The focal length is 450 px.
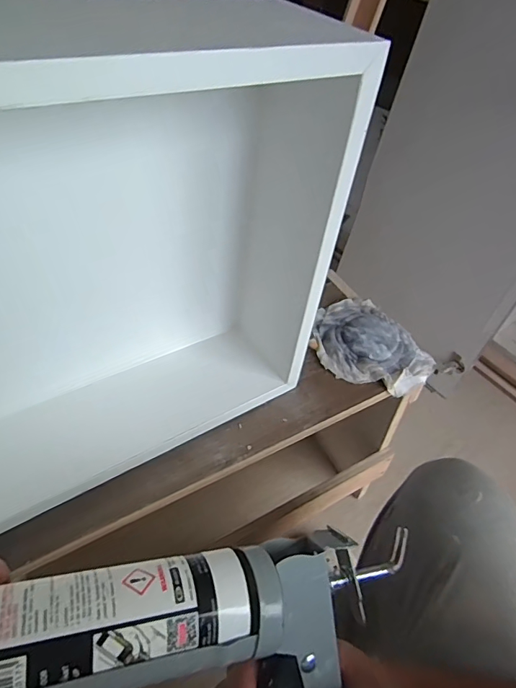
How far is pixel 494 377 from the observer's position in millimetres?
1213

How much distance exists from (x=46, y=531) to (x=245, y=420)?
0.25m

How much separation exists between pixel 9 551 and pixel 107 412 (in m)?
0.16

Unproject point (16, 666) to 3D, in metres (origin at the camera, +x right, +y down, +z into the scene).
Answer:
(-0.096, 0.128, 0.179)

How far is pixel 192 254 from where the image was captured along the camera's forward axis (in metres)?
0.54

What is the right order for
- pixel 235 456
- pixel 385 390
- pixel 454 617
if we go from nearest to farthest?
pixel 454 617
pixel 235 456
pixel 385 390

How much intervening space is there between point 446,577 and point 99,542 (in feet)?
2.15

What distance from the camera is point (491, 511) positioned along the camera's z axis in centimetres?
46.0

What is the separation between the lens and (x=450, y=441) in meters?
1.10

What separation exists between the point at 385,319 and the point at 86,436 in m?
0.45

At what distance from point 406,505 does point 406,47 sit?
975mm

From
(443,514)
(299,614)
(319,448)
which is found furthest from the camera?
(319,448)

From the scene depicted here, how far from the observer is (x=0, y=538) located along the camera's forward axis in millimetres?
424

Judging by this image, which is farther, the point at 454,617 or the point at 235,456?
the point at 235,456

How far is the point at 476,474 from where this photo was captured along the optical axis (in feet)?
1.64

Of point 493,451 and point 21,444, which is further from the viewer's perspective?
point 493,451

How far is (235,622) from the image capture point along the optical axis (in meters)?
0.22

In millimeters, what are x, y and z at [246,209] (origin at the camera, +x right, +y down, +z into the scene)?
(-14, -156, 524)

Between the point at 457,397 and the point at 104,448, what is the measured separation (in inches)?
36.44

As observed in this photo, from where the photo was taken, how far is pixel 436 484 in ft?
1.63

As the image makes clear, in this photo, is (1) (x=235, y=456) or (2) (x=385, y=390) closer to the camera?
(1) (x=235, y=456)

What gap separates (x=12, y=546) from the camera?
1.392 ft

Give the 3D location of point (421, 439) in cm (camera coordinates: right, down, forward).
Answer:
(39.2, 22.8, 107.9)
